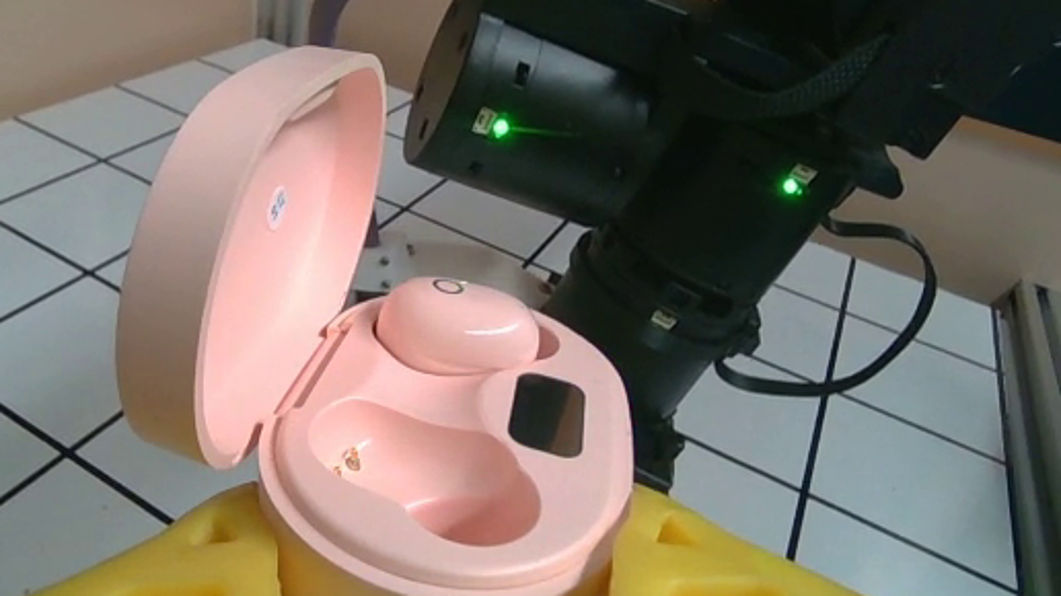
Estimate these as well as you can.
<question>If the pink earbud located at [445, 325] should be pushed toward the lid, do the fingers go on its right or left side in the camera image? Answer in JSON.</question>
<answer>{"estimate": "right"}</answer>
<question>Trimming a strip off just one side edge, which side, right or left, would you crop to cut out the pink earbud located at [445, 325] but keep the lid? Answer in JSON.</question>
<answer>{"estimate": "right"}</answer>
